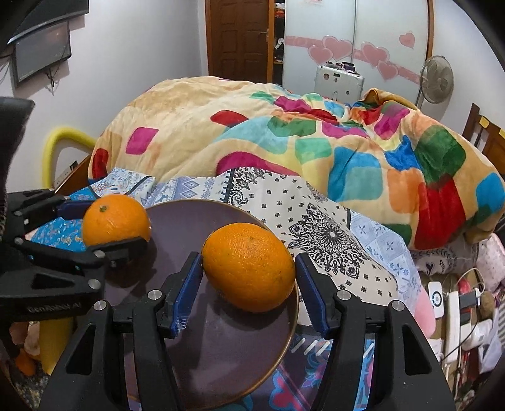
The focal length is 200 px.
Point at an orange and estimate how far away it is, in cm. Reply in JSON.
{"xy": [248, 264], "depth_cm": 10.0}
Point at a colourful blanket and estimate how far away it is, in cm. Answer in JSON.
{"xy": [381, 159], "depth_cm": 35.5}
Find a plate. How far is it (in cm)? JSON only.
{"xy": [227, 350], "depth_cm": 11.1}
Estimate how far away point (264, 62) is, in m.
1.83
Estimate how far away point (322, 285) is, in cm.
8.2
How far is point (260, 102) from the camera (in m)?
0.57
